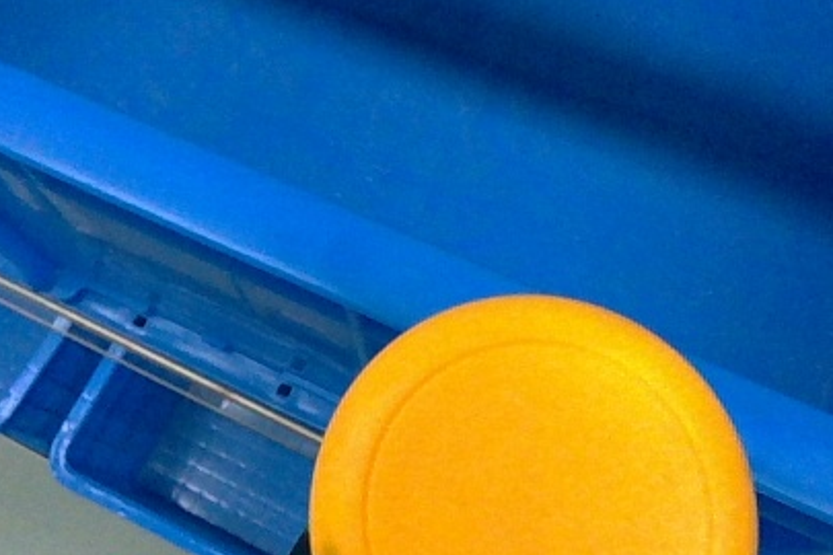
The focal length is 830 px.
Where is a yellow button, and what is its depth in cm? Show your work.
Position in the image: (535, 508)
Edges: (311, 524), (755, 524)
Size in the image = 755 - 311 = 444 px
Physical size ≈ 3.7 cm
Distance from the camera = focal length * physical size / size in the image = 830 * 3.7 / 444 = 6.9 cm
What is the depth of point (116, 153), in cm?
14.3
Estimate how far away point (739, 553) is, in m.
0.067
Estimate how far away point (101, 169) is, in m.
0.142
